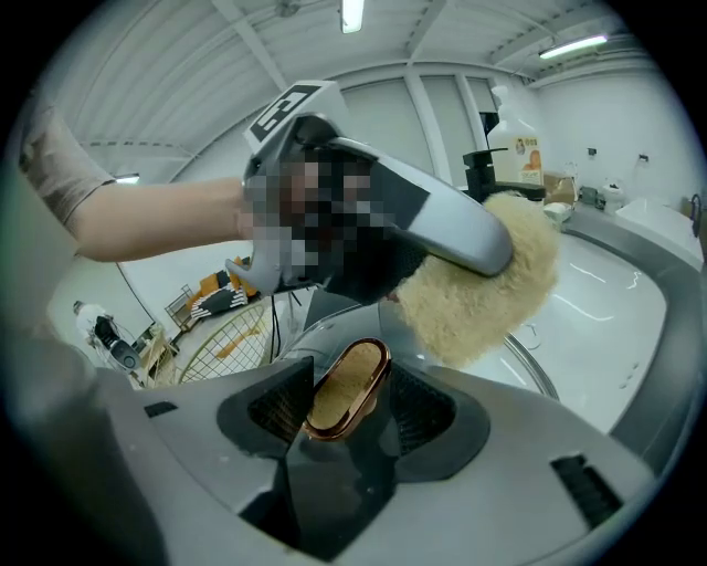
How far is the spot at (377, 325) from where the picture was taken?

0.22 m

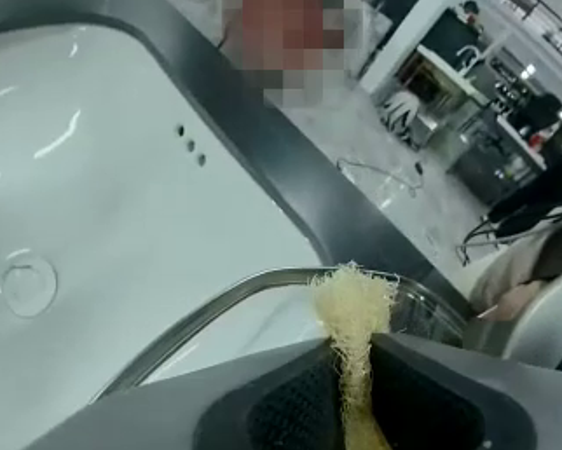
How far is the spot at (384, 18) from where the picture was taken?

2.31 m

